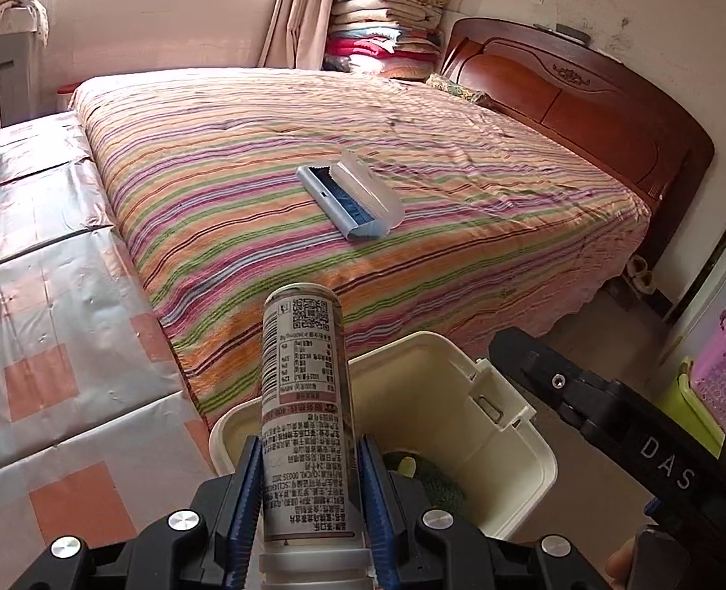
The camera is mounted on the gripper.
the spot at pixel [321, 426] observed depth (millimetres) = 104
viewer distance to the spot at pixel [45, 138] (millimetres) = 538
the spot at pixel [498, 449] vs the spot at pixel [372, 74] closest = spot at pixel [498, 449]
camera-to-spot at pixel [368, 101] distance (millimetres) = 1140
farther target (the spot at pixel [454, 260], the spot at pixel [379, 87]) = spot at pixel [379, 87]
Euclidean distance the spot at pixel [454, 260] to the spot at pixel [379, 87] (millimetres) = 1324
